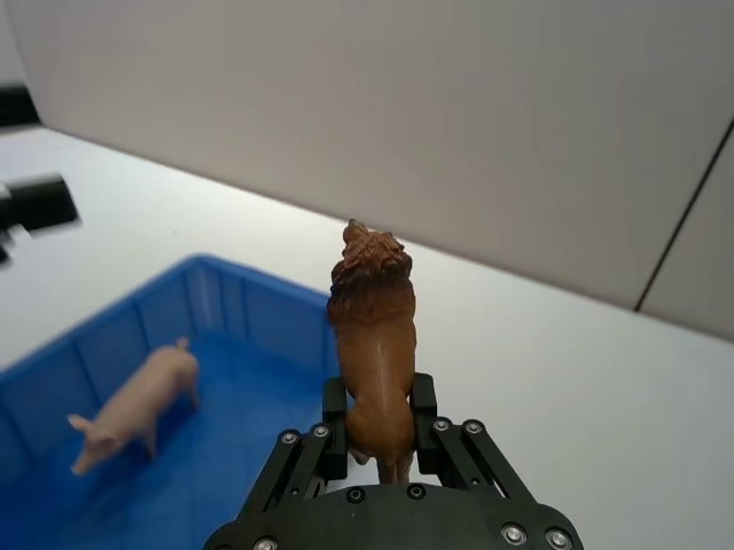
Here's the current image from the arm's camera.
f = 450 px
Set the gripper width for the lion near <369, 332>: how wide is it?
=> 2.8 cm
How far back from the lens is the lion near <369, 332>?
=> 16.3 cm
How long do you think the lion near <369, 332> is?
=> 8.0 cm
